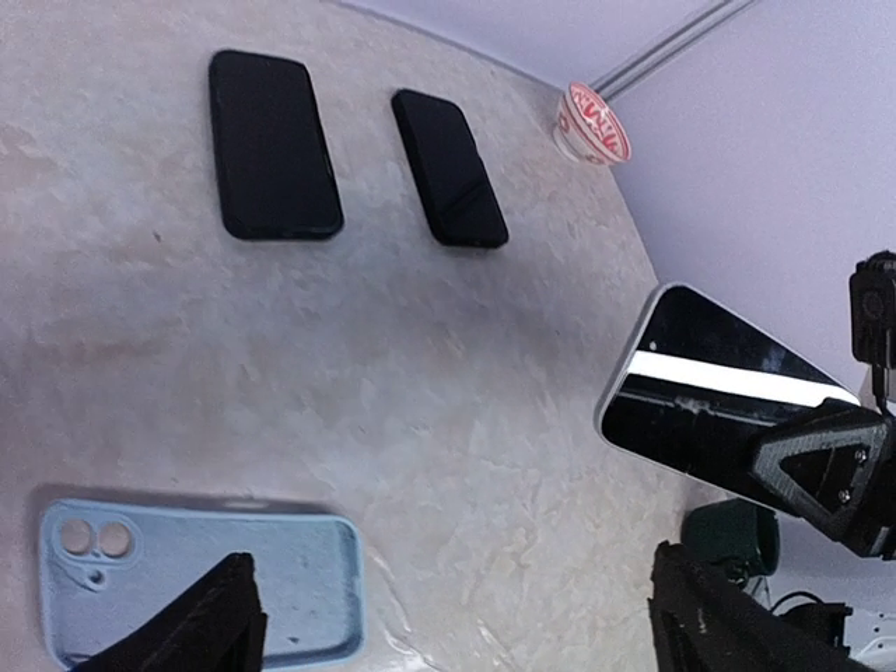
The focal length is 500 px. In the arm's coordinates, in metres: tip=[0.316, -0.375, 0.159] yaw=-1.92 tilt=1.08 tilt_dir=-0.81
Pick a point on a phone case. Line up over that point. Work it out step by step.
Phone case: at (98, 595)
Going straight down, the gripper lands at: (246, 564)
Error right in the picture ≈ -0.068 m
Error up in the picture ≈ -0.024 m
Picture right, in the arm's axes = (cos(yaw), sin(yaw)) = (cos(-1.92), sin(-1.92)) = (-0.342, -0.940)
Picture up, in the arm's axes = (-sin(yaw), cos(yaw)) = (0.940, -0.342)
Move = error right · picture right + error up · picture up = -0.068 · (-0.342, -0.940) + (-0.024) · (0.940, -0.342) = (0.001, 0.072) m
Goal = tip + move = (0.316, -0.375) + (0.001, 0.072) = (0.317, -0.303) m
Length of the move = √(0.001² + 0.072²) = 0.072 m
Lined up before the move (within 0.02 m)? 0.072 ≥ 0.02, so no
